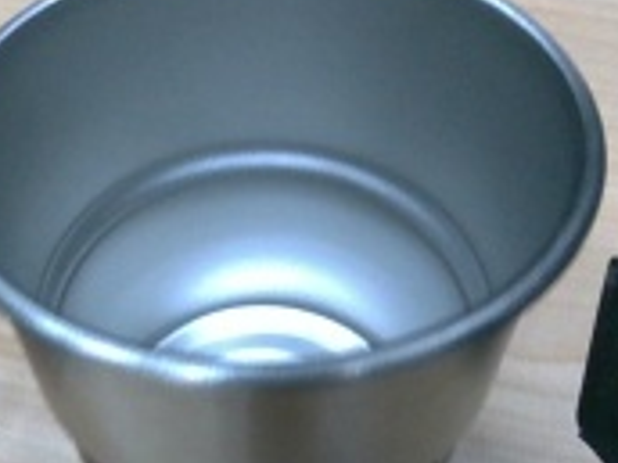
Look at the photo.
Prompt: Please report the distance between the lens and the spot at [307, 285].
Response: 0.154 m

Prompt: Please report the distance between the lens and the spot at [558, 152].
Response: 0.101 m

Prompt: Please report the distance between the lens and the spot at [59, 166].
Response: 0.120 m

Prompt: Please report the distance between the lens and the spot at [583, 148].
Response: 0.092 m

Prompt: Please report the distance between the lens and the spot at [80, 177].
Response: 0.125 m

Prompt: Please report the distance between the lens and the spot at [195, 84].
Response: 0.129 m

